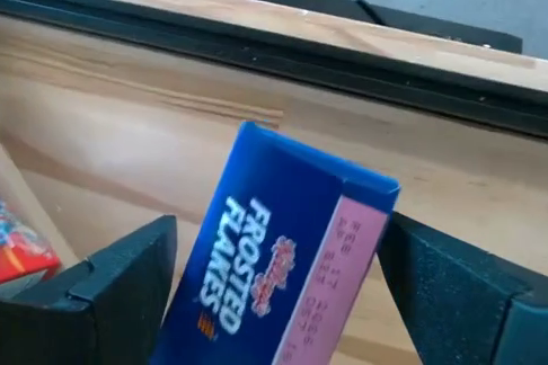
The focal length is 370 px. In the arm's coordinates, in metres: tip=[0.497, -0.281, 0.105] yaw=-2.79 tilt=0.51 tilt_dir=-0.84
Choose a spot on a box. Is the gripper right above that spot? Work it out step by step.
Box: pixel (300, 207)
Spot straight below the gripper: (278, 225)
Error right in the image: about 0.007 m
Error up in the image: about 0.006 m
Image right, in the arm's axes = (cos(yaw), sin(yaw)) = (cos(-2.79), sin(-2.79)) = (-0.939, -0.344)
Image up, in the arm's axes = (-sin(yaw), cos(yaw)) = (0.344, -0.939)
Move = error right * image right + error up * image up = 0.007 * (-0.939, -0.344) + 0.006 * (0.344, -0.939) = (-0.005, -0.008) m
New position = tip + move = (0.497, -0.281) + (-0.005, -0.008) = (0.492, -0.289) m
Distance to move = sqrt((-0.005)^2 + (-0.008)^2) = 0.009 m
Lined up (within 0.02 m)? 0.009 < 0.02, so yes
